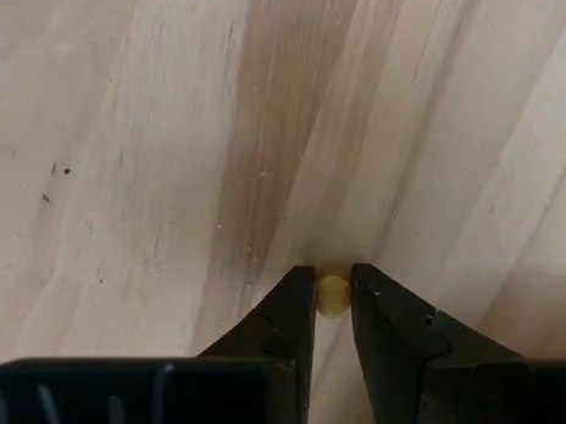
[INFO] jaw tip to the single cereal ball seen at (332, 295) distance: 0.8 cm
